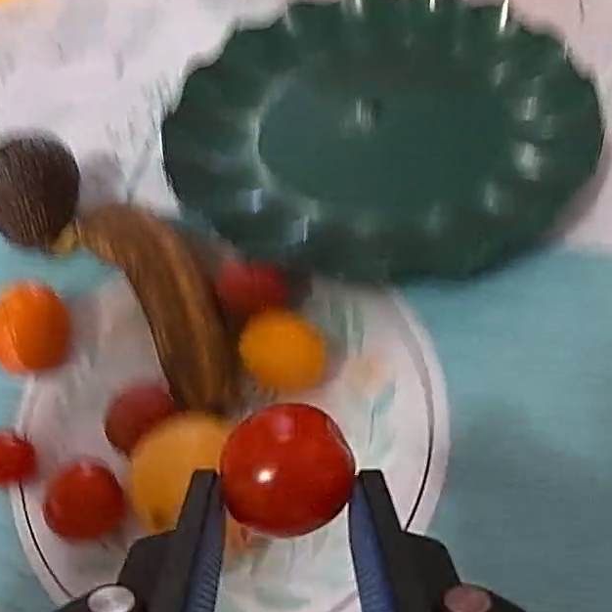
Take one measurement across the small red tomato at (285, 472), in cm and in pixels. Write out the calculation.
Real span ≈ 2.6 cm
Opposite edges: (256, 413), (313, 528)
Span in pixels = √((313 − 256)² + (528 − 413)²) = 128 px
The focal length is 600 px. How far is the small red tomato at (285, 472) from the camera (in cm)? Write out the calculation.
Distance from the camera = focal length × real span ÷ span in pixels = 600 × 2.6 ÷ 128 = 12.2 cm
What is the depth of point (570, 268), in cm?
25.7
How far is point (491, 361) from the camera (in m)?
0.244
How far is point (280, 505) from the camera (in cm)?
11.1
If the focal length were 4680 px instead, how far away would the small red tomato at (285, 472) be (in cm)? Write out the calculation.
Distance from the camera = focal length × real span ÷ span in pixels = 4680 × 2.6 ÷ 128 = 95.1 cm
